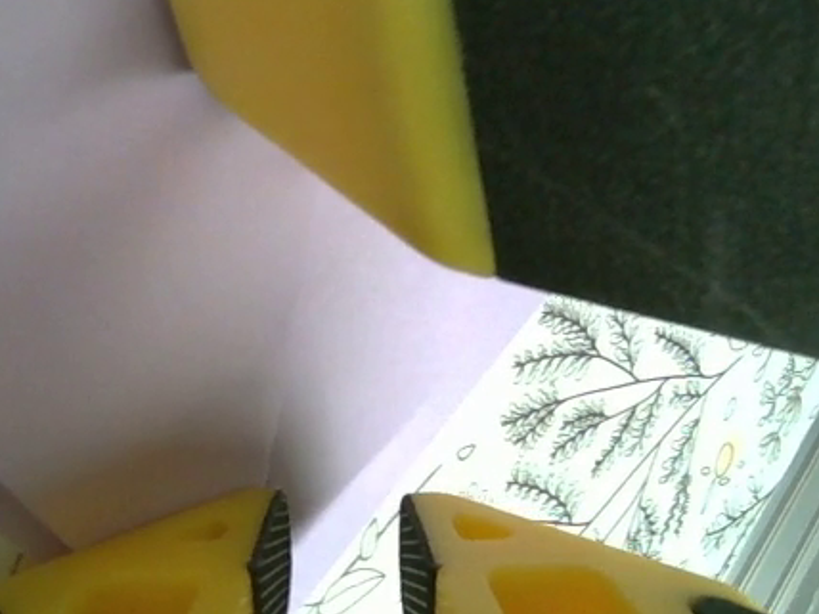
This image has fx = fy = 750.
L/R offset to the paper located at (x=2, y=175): 0.032 m to the left.
